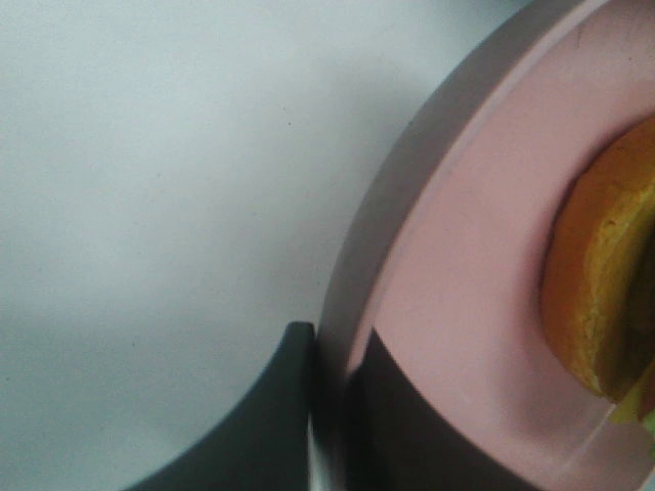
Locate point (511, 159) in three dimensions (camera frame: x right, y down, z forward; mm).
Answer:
(46, -17, 128)

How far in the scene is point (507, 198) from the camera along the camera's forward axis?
134 mm

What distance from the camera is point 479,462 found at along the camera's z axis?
0.067 meters

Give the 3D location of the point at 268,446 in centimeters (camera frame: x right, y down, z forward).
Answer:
(-0.8, 2.9, 6.7)

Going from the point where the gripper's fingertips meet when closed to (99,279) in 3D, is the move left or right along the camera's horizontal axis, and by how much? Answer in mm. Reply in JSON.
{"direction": "left", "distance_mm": 79}

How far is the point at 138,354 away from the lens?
191 millimetres

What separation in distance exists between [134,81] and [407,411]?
0.142m

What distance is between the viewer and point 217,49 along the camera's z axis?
0.605ft

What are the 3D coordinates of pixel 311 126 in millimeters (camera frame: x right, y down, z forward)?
(-7, -42, 213)

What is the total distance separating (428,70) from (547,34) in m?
0.165

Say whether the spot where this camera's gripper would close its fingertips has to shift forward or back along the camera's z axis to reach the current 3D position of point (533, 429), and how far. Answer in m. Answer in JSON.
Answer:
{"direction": "forward", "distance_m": 0.045}

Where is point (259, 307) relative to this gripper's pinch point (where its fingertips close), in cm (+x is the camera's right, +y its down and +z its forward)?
(-2.9, 0.3, 9.6)

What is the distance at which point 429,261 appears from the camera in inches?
4.92

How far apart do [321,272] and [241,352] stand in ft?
0.161

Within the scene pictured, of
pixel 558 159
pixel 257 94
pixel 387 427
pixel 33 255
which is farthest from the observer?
pixel 257 94

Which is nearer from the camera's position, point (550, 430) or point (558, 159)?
point (558, 159)

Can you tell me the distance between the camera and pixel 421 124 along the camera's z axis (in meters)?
0.097

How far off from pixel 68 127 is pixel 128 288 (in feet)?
0.191

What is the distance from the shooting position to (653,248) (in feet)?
0.476

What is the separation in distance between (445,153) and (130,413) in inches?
6.56

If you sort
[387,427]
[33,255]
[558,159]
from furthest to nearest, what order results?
[33,255]
[558,159]
[387,427]

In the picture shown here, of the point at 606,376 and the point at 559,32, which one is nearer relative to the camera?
the point at 559,32

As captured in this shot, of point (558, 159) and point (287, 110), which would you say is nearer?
point (558, 159)

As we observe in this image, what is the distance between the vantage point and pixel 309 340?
0.342ft

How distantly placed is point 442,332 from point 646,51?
0.282 ft

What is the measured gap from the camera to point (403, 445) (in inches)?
2.78

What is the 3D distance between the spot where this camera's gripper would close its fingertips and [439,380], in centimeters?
3.7
